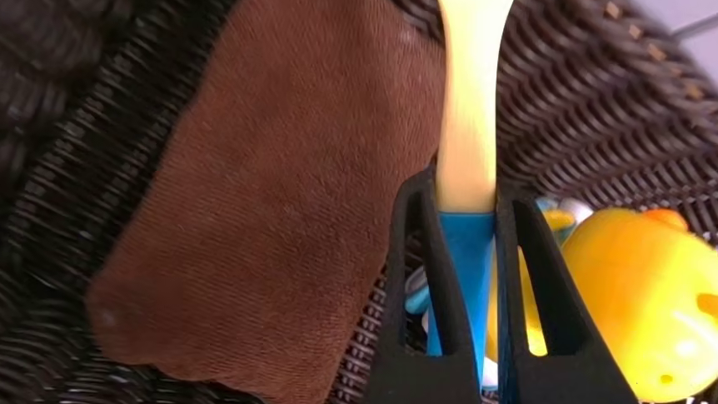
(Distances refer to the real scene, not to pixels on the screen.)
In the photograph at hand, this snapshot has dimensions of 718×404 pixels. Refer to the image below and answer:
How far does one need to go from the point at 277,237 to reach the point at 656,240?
0.344 feet

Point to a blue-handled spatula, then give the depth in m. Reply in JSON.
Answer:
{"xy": [473, 72], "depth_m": 0.119}

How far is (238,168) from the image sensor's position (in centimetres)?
14.7

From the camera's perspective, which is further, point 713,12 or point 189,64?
point 189,64

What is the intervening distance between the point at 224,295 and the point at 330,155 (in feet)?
0.158

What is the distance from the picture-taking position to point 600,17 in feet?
0.529

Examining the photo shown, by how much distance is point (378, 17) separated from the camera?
163mm

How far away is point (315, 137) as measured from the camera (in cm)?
15.4

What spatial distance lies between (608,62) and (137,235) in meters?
0.154

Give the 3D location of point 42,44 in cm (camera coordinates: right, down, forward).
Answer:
(-9.0, -4.5, 16.5)

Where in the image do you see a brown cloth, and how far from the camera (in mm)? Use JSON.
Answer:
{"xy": [265, 179], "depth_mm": 149}

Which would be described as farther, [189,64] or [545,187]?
[545,187]

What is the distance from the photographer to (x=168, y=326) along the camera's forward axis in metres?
0.148

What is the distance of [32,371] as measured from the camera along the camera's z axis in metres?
0.151

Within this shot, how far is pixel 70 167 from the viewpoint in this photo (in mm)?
193

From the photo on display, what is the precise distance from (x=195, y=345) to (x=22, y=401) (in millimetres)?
41

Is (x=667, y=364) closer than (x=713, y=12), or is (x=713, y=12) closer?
(x=667, y=364)

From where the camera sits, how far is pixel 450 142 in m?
0.123

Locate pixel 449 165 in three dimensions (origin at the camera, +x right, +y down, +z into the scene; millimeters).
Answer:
(21, -9, 124)
